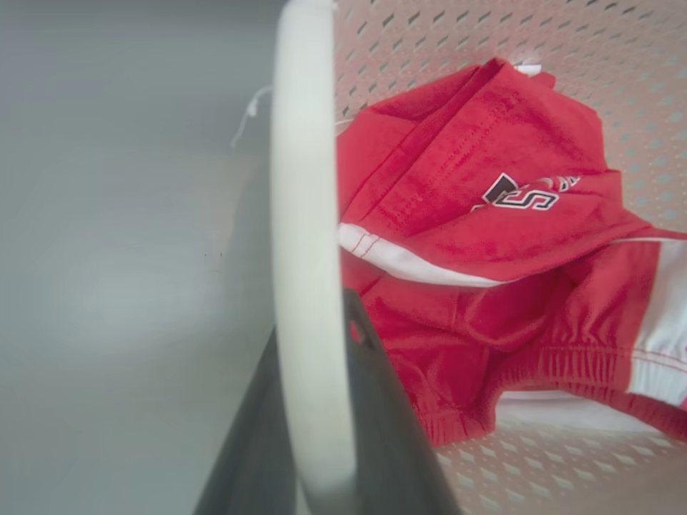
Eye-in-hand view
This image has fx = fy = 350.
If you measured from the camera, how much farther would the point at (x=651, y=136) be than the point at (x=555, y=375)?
approx. 8.2cm

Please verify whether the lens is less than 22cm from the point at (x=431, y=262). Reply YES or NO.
YES

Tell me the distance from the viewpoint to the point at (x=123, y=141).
approx. 22.0cm

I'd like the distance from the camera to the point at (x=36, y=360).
approx. 19.8cm

